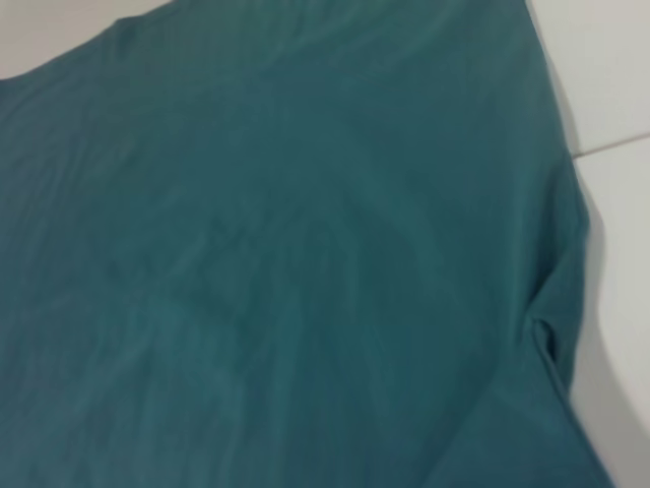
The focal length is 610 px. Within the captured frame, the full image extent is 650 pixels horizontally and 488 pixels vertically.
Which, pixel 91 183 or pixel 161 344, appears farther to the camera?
pixel 91 183

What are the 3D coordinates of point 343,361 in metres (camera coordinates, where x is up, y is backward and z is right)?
(-0.052, -0.280, 0.006)

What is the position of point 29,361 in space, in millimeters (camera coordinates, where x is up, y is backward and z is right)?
(-70, -379, -184)

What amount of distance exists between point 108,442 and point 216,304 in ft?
0.286

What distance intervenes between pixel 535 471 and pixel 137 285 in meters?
0.252

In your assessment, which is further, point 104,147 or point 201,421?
point 104,147

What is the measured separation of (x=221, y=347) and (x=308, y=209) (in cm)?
8.9

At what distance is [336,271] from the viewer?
12.26 inches

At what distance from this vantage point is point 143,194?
0.427 m

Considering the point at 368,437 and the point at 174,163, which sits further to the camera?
the point at 174,163

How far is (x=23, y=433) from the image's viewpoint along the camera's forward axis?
0.345 metres

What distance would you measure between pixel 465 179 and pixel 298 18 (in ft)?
0.758

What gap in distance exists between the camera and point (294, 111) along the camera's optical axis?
1.328 ft

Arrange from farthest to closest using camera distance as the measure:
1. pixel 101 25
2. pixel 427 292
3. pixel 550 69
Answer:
1. pixel 101 25
2. pixel 550 69
3. pixel 427 292

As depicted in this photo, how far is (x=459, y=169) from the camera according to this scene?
314mm

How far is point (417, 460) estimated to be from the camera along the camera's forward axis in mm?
239

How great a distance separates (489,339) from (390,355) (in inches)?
1.70

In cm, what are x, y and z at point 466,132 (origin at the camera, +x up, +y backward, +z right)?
(6.0, -32.6, 7.2)

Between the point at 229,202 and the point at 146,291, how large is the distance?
2.85 inches

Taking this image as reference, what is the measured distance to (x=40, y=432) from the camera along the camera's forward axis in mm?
340

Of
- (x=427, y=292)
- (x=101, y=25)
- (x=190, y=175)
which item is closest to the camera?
(x=427, y=292)

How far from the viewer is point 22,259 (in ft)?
1.467

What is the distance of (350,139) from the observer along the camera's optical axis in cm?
36.4
